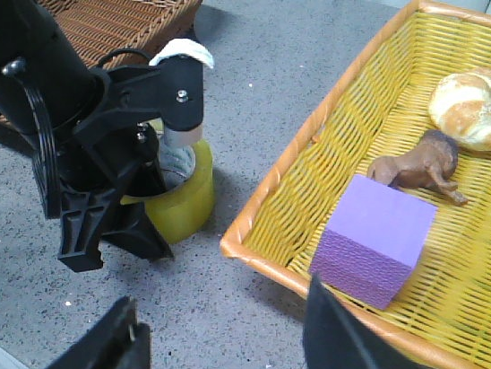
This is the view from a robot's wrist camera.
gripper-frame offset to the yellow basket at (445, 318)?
right 16.1 cm / down 11.7 cm / forward 17.3 cm
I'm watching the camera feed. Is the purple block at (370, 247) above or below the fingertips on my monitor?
above
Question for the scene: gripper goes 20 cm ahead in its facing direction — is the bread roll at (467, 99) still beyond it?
yep
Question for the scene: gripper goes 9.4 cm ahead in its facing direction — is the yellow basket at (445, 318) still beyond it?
yep
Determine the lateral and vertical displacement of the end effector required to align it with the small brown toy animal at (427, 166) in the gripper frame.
right 17.7 cm / down 3.2 cm
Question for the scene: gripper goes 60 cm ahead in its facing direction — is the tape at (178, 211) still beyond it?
nope
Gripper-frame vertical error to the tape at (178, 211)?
down 5.8 cm
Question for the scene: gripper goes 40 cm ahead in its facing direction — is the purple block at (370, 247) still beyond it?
nope
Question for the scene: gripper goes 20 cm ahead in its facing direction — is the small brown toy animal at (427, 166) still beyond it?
yep
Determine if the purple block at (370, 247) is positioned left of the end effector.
nope
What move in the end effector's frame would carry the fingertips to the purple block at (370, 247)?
right 9.6 cm / down 5.4 cm / forward 16.0 cm
